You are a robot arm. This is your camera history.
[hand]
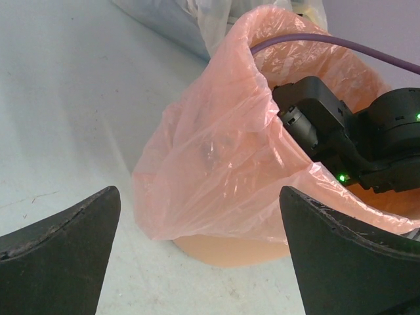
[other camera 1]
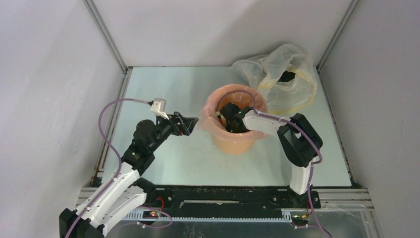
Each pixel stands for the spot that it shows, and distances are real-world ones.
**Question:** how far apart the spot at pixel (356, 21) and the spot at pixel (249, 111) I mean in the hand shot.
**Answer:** ~68.7 centimetres

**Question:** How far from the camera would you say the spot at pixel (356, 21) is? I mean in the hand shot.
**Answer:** ~70.9 centimetres

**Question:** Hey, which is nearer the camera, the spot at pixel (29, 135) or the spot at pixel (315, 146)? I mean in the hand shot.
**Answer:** the spot at pixel (315, 146)

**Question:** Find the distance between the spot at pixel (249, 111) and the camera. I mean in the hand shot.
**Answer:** ~19.5 centimetres

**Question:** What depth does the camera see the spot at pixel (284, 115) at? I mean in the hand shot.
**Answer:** ~23.9 centimetres

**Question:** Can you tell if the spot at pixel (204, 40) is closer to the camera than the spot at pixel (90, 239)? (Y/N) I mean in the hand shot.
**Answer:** N

